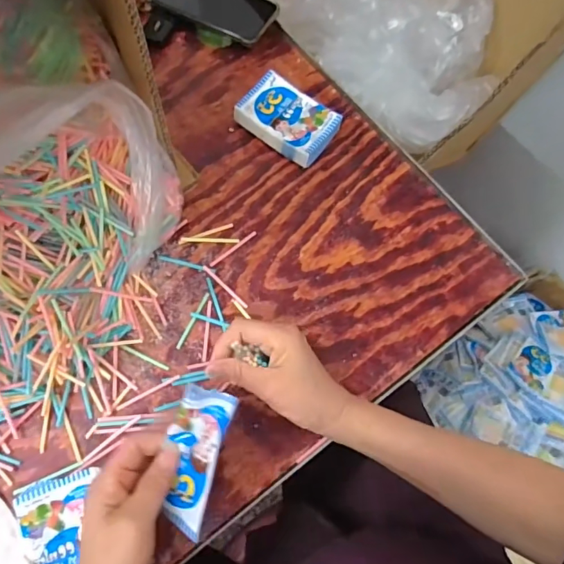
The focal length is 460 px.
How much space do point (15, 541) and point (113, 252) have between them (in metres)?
0.261

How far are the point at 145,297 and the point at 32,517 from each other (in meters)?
0.209

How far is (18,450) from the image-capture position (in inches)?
15.90

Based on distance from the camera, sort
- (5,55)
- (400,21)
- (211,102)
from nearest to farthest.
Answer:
(5,55)
(211,102)
(400,21)

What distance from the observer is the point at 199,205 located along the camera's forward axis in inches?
19.63

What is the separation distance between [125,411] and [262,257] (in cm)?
20.2

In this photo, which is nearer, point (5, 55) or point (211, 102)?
point (5, 55)

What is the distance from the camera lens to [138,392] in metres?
0.429

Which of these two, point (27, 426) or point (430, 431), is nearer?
point (430, 431)

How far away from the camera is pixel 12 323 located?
412mm

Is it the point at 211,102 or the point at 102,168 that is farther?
the point at 211,102

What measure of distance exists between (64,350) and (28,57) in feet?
0.907

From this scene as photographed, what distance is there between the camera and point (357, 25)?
59.9cm

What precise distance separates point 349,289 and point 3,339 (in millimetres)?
338

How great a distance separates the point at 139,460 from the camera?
35.2 centimetres

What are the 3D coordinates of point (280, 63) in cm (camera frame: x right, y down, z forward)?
(-0.2, -28.0, 57.4)

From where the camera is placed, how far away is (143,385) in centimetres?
43.1

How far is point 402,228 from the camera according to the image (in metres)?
0.513

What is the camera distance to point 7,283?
411 mm

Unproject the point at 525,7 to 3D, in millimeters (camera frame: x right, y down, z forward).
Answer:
(294, -333, 559)

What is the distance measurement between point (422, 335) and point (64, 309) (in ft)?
1.149

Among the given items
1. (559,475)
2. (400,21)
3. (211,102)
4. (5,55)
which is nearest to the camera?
(559,475)

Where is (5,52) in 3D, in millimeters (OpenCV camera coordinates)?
(-253, -210, 395)
